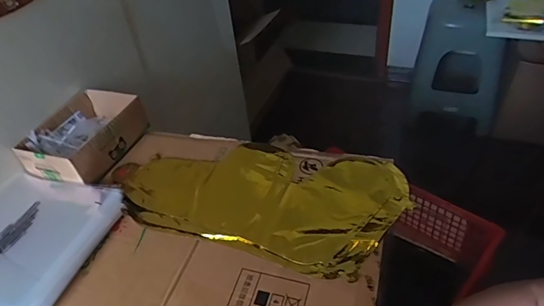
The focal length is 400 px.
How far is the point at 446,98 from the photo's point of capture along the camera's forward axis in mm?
2188

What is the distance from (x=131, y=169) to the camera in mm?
695

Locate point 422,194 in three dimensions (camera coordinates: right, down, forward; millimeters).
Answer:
(371, 101, 990)

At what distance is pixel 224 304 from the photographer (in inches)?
19.41

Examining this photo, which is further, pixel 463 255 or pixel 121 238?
pixel 463 255

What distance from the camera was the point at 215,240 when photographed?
1.840 feet

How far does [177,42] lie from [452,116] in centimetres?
161.3

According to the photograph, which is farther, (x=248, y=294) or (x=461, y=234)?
(x=461, y=234)

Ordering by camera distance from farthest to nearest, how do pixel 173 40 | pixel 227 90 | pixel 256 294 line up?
pixel 227 90
pixel 173 40
pixel 256 294

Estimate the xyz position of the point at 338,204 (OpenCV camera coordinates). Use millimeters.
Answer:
(99, 77, 600)

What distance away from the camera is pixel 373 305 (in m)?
0.481

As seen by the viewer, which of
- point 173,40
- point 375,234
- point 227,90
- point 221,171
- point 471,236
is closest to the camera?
point 375,234

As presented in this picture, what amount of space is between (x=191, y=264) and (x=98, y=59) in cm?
54.4

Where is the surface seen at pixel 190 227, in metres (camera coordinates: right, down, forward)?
(-0.117, 0.107, 0.579)

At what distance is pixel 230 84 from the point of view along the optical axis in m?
1.529

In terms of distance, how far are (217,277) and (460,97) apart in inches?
79.85

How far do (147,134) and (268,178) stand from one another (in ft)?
0.920

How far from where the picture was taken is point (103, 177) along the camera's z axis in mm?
677

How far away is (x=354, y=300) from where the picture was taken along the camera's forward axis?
483mm

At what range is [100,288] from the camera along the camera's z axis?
52.3cm

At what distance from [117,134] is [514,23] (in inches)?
74.01

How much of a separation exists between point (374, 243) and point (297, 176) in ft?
0.539

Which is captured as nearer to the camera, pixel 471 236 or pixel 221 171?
pixel 221 171
